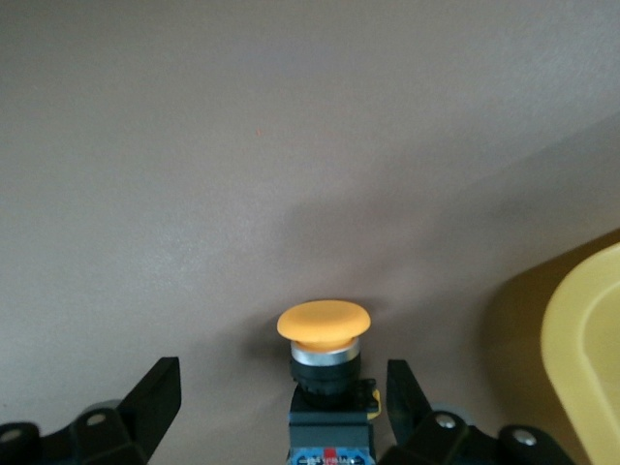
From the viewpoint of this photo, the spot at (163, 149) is 182 mm away.
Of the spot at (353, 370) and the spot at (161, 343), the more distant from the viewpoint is the spot at (161, 343).
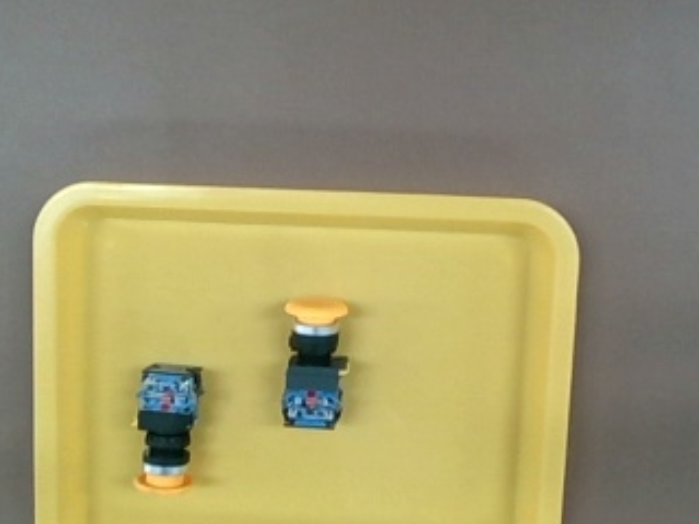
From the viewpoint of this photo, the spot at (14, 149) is 545 mm away.
